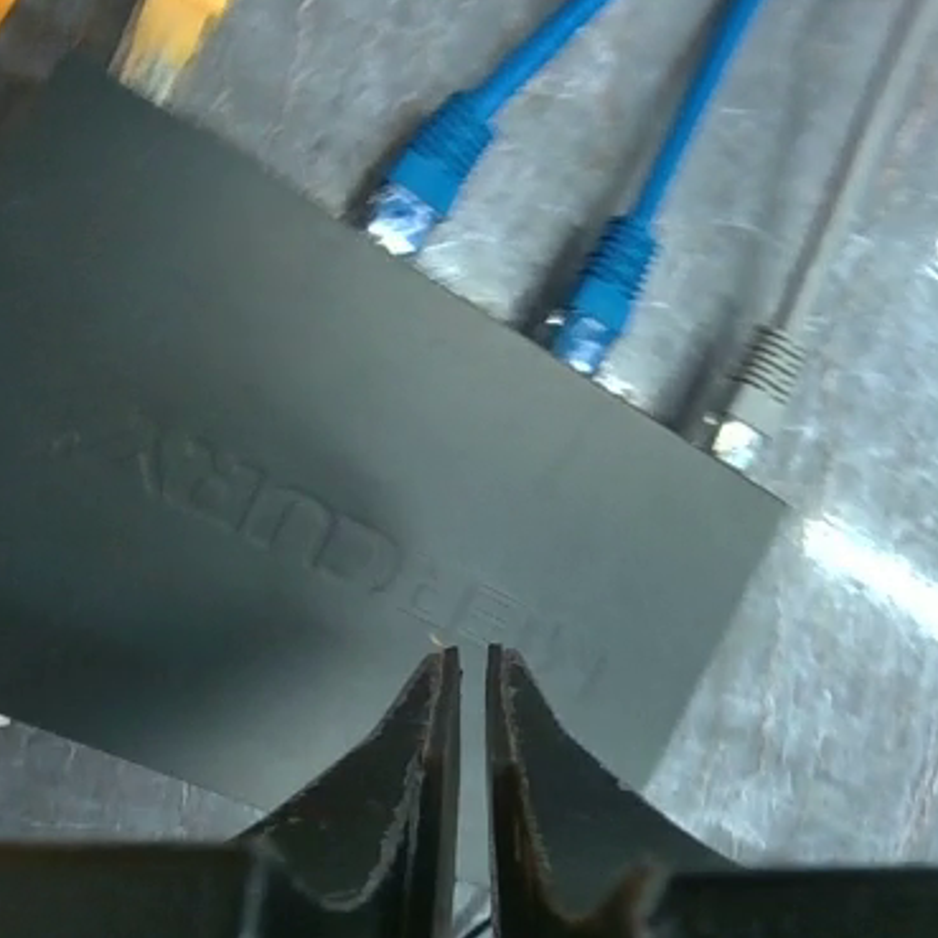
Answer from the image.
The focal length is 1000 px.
Tell me which way, left or right, the TCP should go for the grey plug at column 748, row 400.
Answer:
right
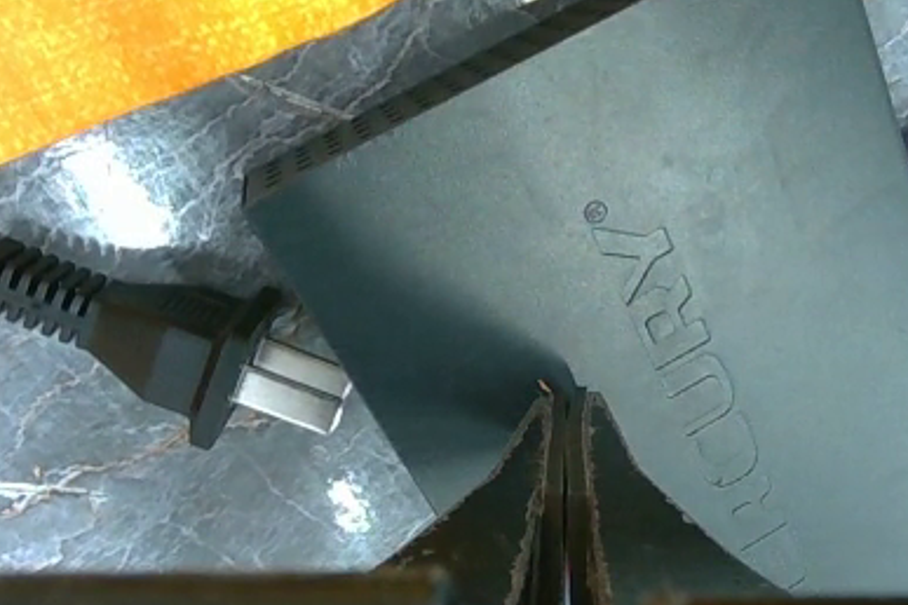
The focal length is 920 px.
Tell me which way, left or right, the TCP should go for the power plug at column 165, row 345.
Answer:
left
